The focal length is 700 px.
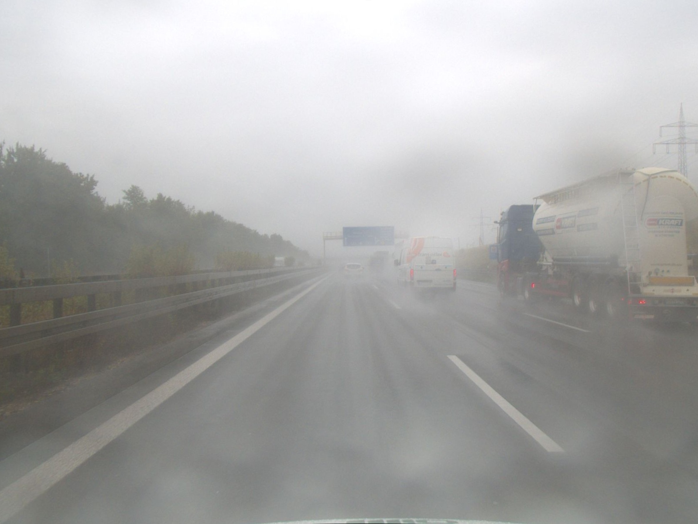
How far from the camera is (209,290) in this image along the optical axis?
63.8 feet

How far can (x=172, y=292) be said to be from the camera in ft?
53.2

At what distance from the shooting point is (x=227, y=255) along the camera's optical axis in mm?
25758

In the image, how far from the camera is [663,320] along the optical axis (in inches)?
585

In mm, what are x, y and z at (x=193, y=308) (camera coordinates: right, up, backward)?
(-4278, -1220, -19488)

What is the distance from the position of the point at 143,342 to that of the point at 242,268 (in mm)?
15433

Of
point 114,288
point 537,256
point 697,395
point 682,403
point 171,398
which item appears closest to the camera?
point 171,398

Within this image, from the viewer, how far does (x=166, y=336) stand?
13999 millimetres

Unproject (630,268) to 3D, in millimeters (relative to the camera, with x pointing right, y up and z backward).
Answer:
(6596, -153, -16385)

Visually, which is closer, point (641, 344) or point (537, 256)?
point (641, 344)

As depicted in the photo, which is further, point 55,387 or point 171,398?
point 55,387

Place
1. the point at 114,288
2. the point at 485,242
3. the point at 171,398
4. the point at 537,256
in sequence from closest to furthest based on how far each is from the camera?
the point at 171,398 < the point at 114,288 < the point at 537,256 < the point at 485,242

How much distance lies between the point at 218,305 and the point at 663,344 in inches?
457

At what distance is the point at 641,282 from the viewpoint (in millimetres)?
16345

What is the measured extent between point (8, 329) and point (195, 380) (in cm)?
275

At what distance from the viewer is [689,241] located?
16.2 m

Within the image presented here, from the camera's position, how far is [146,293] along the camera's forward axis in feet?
50.8

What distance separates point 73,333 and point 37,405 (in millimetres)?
2124

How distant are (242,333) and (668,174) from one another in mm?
9711

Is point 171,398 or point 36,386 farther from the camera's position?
point 36,386

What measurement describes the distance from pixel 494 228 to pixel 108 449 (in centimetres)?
6111

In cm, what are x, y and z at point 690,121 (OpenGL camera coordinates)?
(787, 309, -1605)

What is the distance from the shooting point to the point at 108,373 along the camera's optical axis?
33.1 feet
